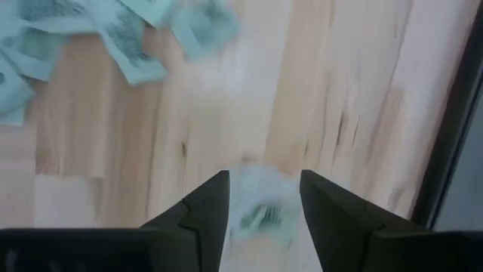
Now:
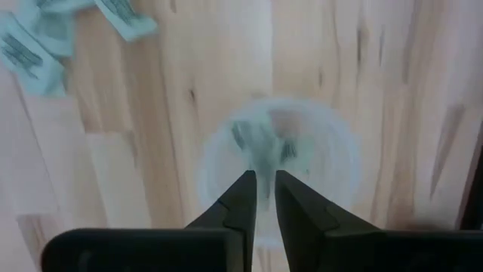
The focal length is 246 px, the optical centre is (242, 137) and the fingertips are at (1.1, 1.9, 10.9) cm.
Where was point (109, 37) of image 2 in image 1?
[103, 71]
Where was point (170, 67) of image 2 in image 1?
[168, 117]
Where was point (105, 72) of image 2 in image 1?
[87, 108]
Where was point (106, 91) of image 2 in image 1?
[82, 129]
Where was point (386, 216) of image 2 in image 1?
out of view
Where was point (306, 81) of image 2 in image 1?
[294, 151]
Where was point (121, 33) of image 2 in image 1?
[124, 72]
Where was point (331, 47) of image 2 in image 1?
[319, 126]
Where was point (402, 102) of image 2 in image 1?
[363, 180]
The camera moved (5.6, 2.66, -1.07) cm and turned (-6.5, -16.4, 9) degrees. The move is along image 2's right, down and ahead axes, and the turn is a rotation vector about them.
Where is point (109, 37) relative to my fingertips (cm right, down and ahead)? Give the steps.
In image 1: (103, 71)
Lens distortion: small
Without the rotation = (103, 71) rotated by (6.5, 16.4, -9) degrees = (172, 65)
Shift in x = 172 - 109 = 63 px
Pixels from centre = 172 - 242 = -70 px
Depth = (focal length * move right - pixels from centre * move ahead) / shift = (246 * 5.6 - (-70) * (-1.07)) / 63 = (1377.6 - 74.9) / 63 = 1302.7 / 63 = 20.7 cm
Right of the camera ≈ -11.3 cm
Down from the camera ≈ -8.6 cm
From the fingertips = (right, down, depth) - fingertips = (-11.3, -8.6, 20.7) - (1.1, 1.9, 10.9) = (-12.4, -10.5, 9.8) cm
Between the fingers? no
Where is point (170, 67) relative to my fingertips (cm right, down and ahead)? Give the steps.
In image 1: (168, 117)
Lens distortion: small
Without the rotation = (168, 117) rotated by (6.5, 16.4, -9) degrees = (236, 96)
Shift in x = 236 - 170 = 66 px
Pixels from centre = 236 - 242 = -6 px
Depth = (focal length * move right - pixels from centre * move ahead) / shift = (246 * 5.6 - (-6) * (-1.07)) / 66 = (1377.6 - 6.42) / 66 = 1371.18 / 66 = 20.8 cm
Right of the camera = (x - centre x) * depth / focal length = (170 - 242) * 20.8 / 246 = -6.1 cm
Down from the camera = (y - centre y) * depth / focal length = (67 - 137) * 20.8 / 246 = -5.9 cm
From the fingertips = (right, down, depth) - fingertips = (-6.1, -5.9, 20.8) - (1.1, 1.9, 10.9) = (-7.2, -7.8, 9.9) cm
Between the fingers? no
